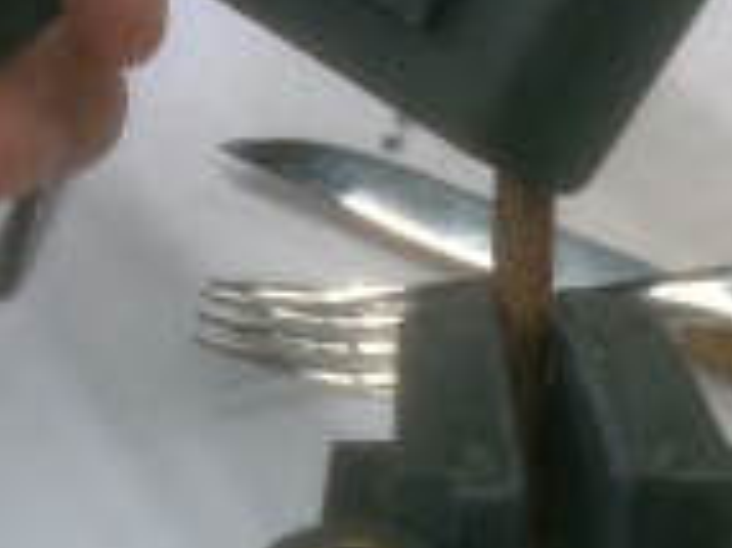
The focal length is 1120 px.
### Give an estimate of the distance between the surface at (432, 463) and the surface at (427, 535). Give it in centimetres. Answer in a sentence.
The surface at (427, 535) lies at a distance from the surface at (432, 463) of about 0.5cm.

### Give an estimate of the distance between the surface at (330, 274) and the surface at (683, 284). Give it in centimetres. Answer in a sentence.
The surface at (683, 284) lies at a distance from the surface at (330, 274) of about 7.3cm.

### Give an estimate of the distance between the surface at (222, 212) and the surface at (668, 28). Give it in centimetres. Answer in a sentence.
The surface at (668, 28) lies at a distance from the surface at (222, 212) of about 15.8cm.

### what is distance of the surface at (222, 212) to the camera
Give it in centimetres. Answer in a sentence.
Along the camera's viewing axis, the surface at (222, 212) is 24.4cm out.

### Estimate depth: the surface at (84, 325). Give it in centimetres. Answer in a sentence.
The depth of the surface at (84, 325) is 23.5cm.

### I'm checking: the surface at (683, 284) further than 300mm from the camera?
no

